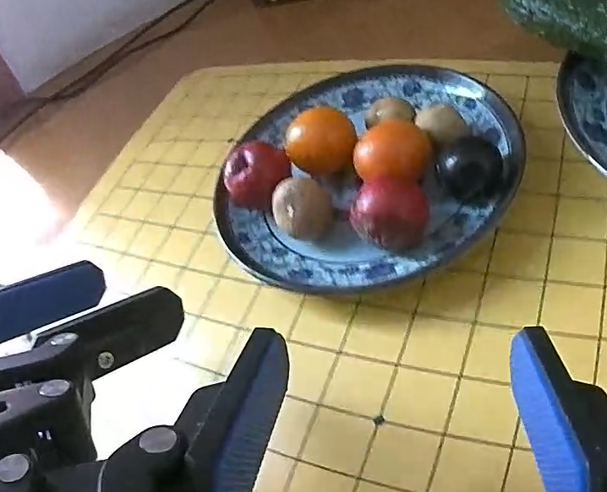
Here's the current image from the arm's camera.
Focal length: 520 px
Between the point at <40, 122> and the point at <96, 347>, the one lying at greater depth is the point at <40, 122>.
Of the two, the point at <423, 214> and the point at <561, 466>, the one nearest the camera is the point at <561, 466>.
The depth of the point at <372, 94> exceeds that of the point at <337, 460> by 4.3 inches.
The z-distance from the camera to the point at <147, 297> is 6.1 inches.
